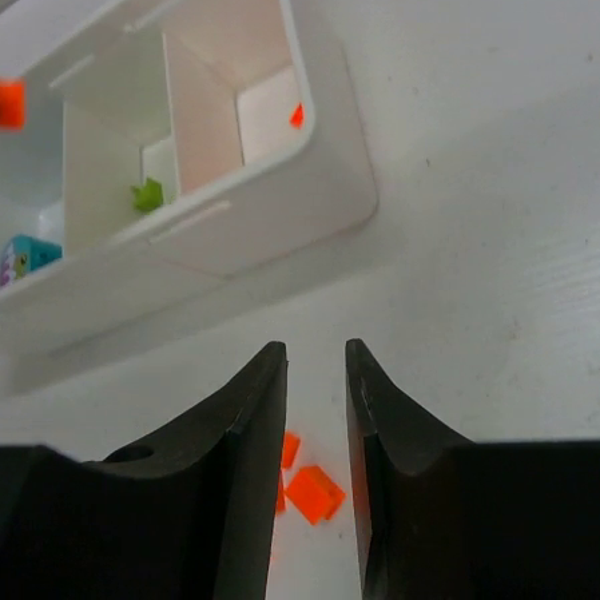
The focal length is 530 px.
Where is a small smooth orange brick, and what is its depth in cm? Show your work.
Pixel: (314, 493)
Endpoints: (299, 509), (330, 478)
Size in the image = √((330 - 299)² + (509 - 478)²) = 44 px
Physical size ≈ 2.0 cm
Distance from the camera = focal length × physical size / size in the image = 530 × 2.0 / 44 = 24.1 cm
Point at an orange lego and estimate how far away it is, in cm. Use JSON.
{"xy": [3, 95], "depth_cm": 17.0}
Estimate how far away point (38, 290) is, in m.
0.262
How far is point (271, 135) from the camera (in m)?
0.323
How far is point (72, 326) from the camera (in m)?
0.332
